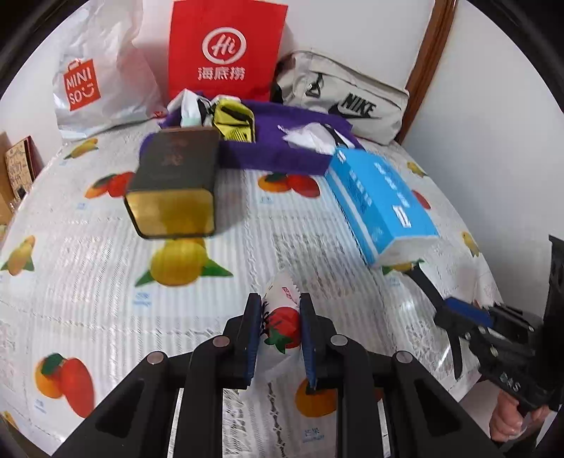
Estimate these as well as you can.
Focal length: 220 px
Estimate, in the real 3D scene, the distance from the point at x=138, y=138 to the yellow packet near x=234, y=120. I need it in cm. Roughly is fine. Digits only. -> 18
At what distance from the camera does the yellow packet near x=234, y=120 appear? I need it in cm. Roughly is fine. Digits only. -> 30
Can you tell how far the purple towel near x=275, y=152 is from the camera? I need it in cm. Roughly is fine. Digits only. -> 26
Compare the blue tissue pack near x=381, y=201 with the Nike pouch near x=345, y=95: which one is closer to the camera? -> blue tissue pack
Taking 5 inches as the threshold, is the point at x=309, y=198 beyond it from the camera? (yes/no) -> yes
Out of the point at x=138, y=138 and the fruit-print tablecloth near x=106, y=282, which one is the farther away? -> point at x=138, y=138
